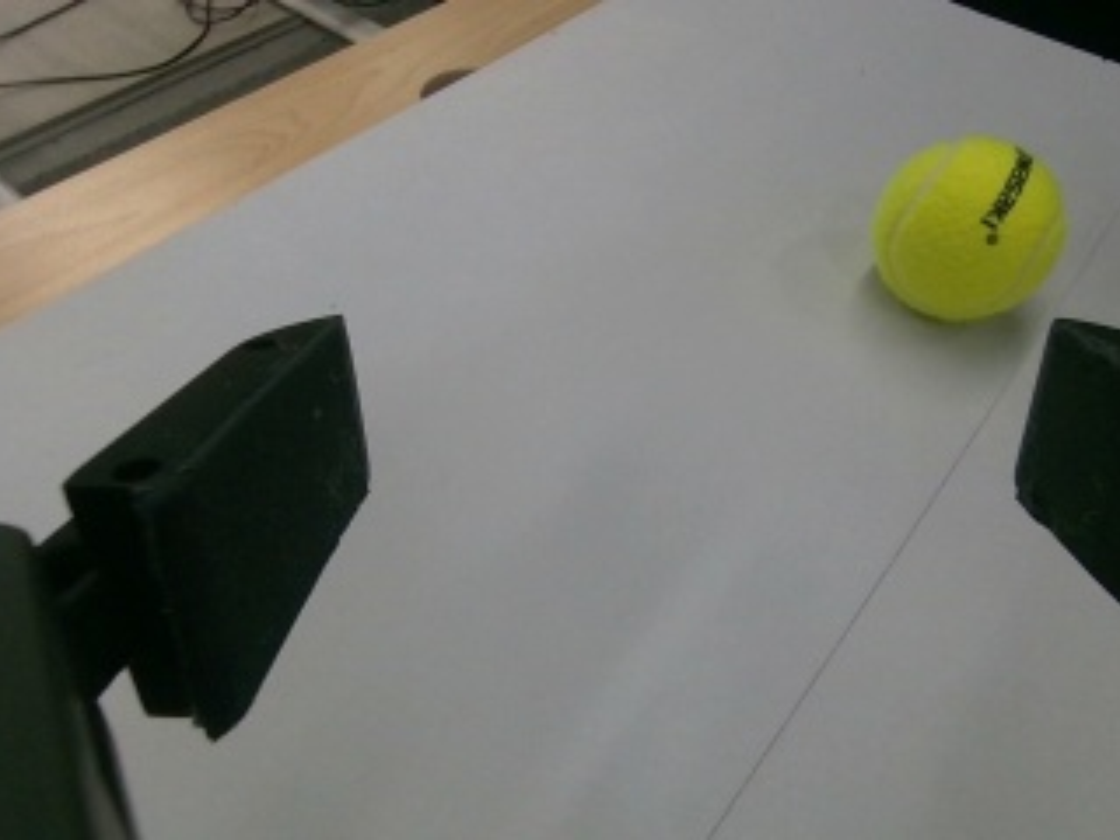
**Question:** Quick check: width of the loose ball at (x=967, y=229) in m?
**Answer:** ~0.065 meters

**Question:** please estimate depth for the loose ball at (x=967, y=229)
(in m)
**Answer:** ~0.257 meters

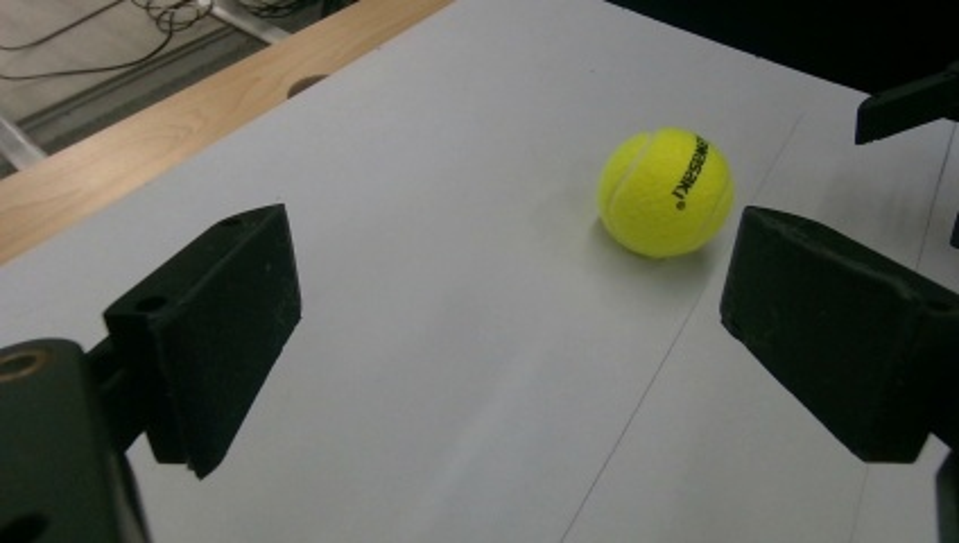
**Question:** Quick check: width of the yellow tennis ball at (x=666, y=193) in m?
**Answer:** ~0.063 meters

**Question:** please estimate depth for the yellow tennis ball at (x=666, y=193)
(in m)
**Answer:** ~0.229 meters

